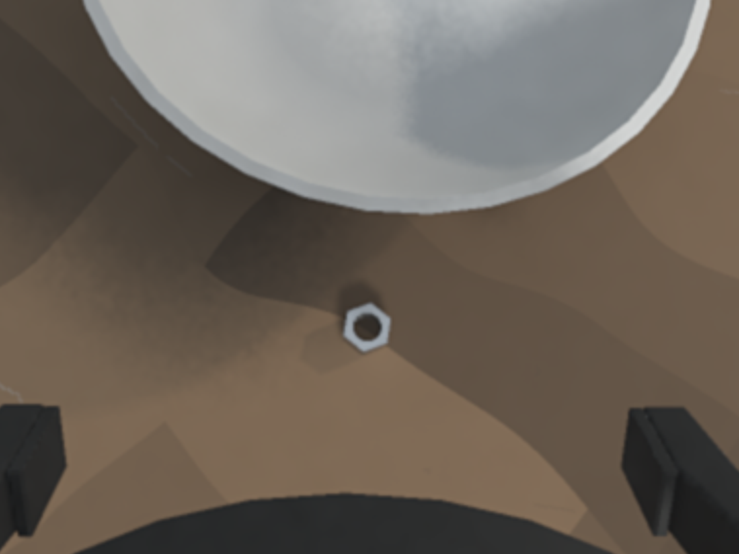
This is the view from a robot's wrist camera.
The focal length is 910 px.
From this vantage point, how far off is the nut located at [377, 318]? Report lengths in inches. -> 8.1 inches.
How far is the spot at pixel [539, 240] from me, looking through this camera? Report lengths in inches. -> 8.6 inches.
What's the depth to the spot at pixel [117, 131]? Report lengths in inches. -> 8.5 inches.
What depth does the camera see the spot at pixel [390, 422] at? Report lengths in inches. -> 8.0 inches.
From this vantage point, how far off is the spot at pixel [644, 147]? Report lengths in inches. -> 9.0 inches.
